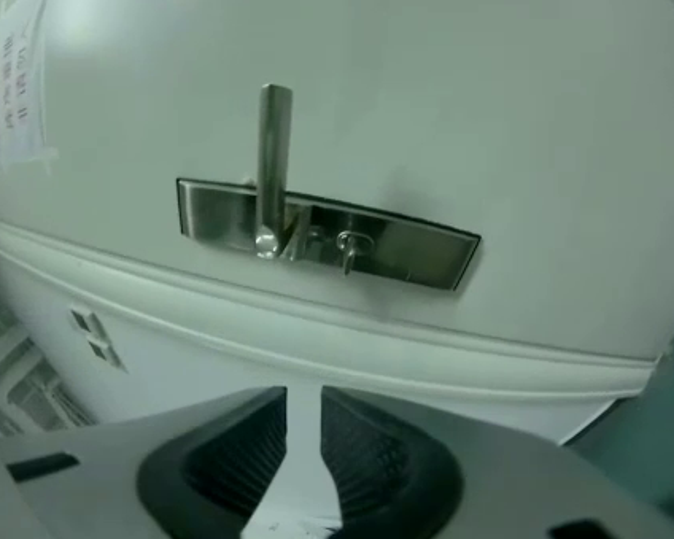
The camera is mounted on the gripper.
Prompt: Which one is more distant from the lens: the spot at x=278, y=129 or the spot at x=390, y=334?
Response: the spot at x=390, y=334

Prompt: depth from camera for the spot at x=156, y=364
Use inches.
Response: 16.3 inches

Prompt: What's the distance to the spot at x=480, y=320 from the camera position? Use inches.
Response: 11.7 inches

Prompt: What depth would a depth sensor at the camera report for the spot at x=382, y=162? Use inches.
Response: 8.3 inches

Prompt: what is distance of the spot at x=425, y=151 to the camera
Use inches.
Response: 8.0 inches

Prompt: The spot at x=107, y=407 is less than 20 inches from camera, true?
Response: no

